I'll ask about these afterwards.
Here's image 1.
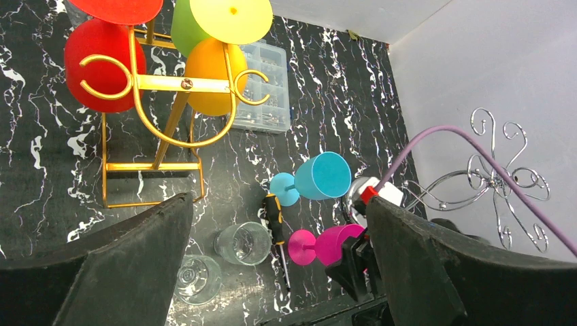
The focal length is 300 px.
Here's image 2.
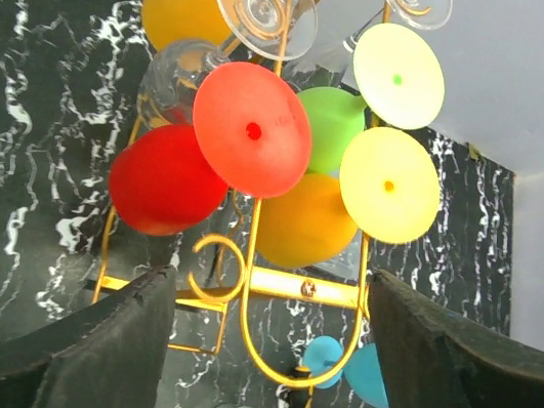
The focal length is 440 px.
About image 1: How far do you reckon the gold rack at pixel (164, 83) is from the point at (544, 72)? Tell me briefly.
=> Roughly 31.2 inches.
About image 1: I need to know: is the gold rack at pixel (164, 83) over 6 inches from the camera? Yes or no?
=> Yes
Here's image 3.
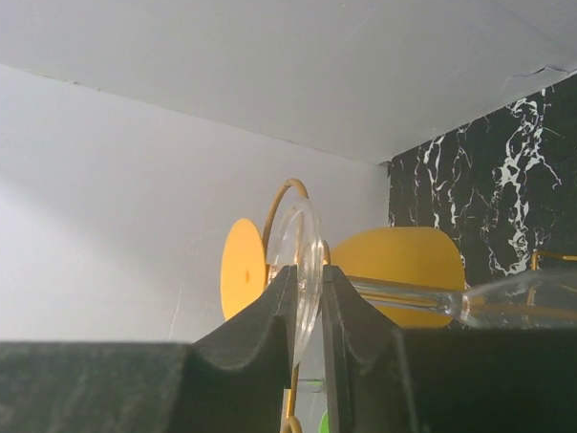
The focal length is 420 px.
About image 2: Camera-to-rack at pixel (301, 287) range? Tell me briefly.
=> Approximately 9.8 inches.
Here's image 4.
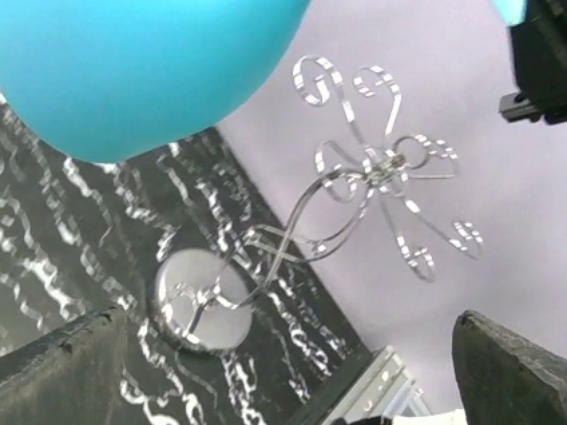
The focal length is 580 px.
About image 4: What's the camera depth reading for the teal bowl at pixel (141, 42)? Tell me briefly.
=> Depth: 7.5 inches.
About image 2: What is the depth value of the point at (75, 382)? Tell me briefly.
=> Roughly 2.9 inches.
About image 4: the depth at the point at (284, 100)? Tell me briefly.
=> Looks like 35.2 inches.
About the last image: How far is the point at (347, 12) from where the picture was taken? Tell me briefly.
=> Estimated at 31.5 inches.
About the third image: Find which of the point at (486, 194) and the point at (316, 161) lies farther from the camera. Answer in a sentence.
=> The point at (316, 161) is the more distant one.
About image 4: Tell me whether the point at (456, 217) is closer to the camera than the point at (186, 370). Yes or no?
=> No
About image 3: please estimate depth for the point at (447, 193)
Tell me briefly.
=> Approximately 22.9 inches.
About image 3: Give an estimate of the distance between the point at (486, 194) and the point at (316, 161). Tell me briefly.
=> Looks like 12.1 inches.
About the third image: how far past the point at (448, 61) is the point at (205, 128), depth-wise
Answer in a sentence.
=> That's about 8.3 inches.
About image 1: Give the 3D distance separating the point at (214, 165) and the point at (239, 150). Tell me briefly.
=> Roughly 2.6 inches.
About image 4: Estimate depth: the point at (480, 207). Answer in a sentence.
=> That's 31.2 inches.
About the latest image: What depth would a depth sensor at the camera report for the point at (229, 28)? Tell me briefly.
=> Roughly 7.4 inches from the viewpoint.
